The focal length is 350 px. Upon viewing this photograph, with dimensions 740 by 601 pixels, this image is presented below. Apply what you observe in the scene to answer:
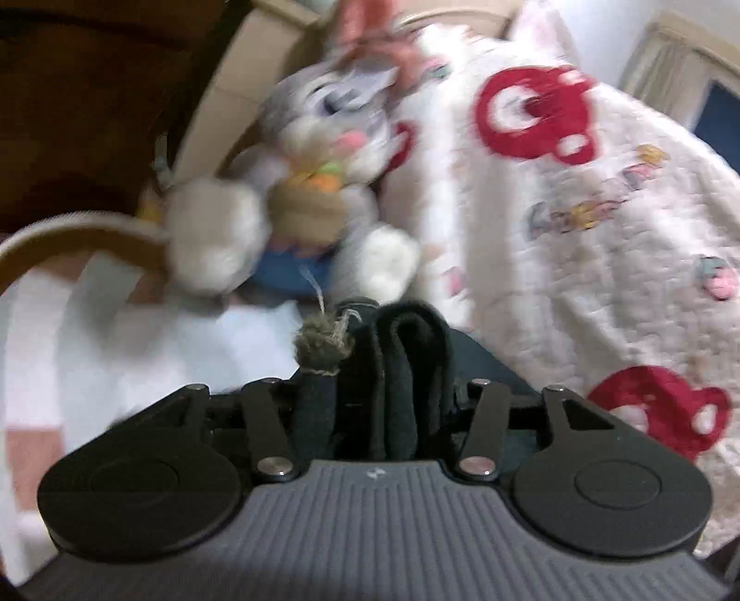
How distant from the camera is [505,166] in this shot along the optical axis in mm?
494

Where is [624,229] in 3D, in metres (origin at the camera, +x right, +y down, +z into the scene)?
(0.354, -0.082, 0.393)

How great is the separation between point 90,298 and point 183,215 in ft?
0.401

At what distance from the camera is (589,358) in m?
0.376

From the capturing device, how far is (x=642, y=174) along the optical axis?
0.401m

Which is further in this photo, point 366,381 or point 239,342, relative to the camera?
point 239,342

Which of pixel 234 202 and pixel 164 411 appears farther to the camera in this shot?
pixel 234 202

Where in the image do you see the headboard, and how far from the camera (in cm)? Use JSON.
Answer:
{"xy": [241, 93], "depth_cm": 42.2}

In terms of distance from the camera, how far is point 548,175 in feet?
1.514

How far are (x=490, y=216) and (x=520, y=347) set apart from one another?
19.6 cm

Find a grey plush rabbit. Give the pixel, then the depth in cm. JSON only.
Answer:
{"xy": [319, 153], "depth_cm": 39.6}

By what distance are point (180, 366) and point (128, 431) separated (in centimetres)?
30.7

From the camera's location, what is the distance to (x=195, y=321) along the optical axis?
389 millimetres

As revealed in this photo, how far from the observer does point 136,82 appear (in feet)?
0.591

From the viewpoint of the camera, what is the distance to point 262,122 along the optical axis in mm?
410

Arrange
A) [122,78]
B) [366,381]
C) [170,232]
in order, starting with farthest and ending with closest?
[170,232] → [122,78] → [366,381]

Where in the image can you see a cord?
[324, 345]

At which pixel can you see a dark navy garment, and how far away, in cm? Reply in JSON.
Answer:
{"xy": [398, 370], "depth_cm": 10.2}

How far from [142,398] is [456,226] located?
46.6cm

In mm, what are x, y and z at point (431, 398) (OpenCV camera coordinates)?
(17, 33, 99)

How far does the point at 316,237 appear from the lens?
1.272 ft
